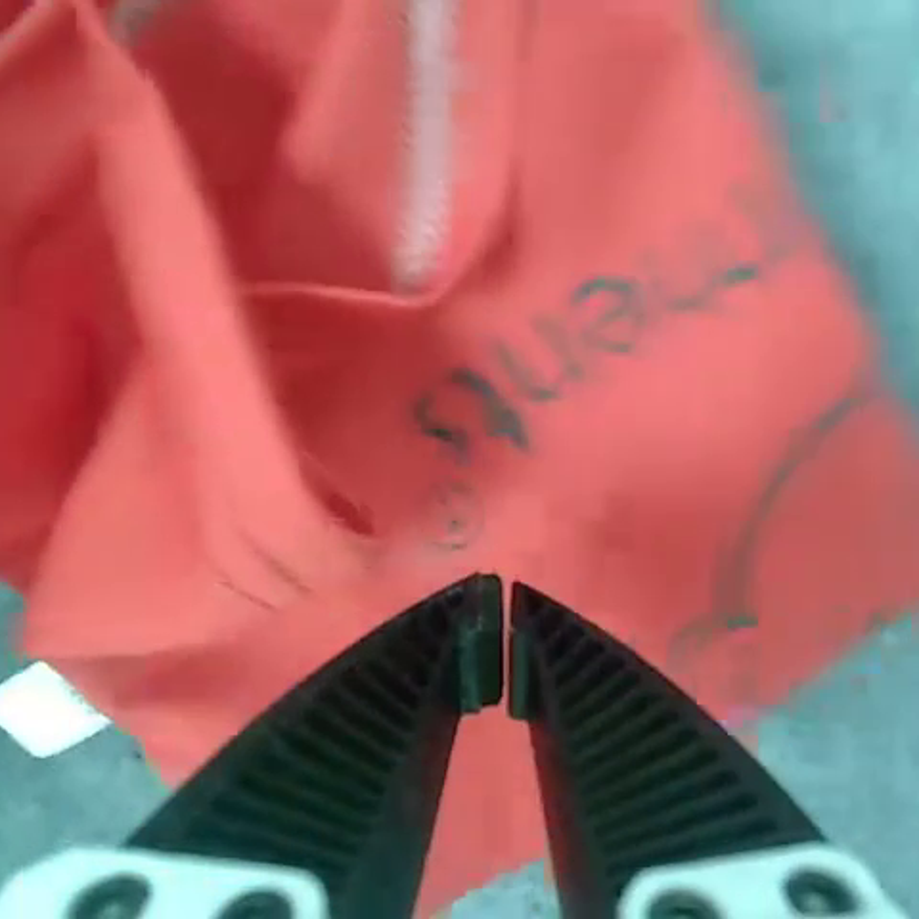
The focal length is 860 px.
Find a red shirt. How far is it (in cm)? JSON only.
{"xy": [563, 366], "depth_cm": 16.2}
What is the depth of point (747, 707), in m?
0.187
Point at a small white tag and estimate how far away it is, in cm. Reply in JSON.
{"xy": [43, 709], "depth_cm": 18.0}
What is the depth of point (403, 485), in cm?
16.1
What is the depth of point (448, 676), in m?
0.112
